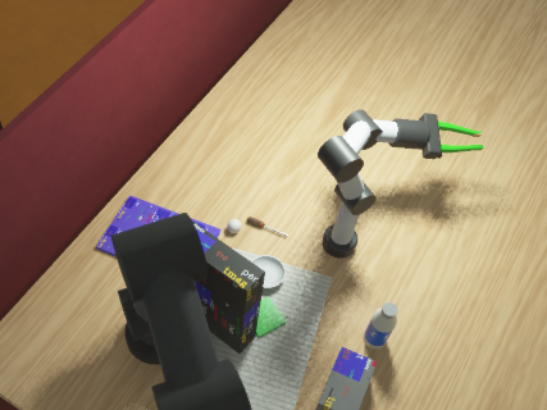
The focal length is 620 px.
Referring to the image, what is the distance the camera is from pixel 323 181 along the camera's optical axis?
1603 millimetres

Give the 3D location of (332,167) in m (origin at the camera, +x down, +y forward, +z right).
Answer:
(-0.067, 1.175, 0.107)

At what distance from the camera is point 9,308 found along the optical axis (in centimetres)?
144.3

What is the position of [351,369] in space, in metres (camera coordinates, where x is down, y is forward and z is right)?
(0.325, 1.224, 0.154)

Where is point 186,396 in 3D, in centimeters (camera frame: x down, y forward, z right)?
(24.8, 78.0, -11.2)

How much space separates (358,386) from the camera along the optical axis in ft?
3.95

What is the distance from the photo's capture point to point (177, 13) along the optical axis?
1586mm

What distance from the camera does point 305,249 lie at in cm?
147.3

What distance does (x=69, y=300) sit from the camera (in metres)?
1.33

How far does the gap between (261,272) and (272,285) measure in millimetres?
297

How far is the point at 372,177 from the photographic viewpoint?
1.62 m

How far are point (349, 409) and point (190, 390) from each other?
0.48m

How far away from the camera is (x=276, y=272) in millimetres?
1419

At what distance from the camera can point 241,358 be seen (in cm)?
128.7
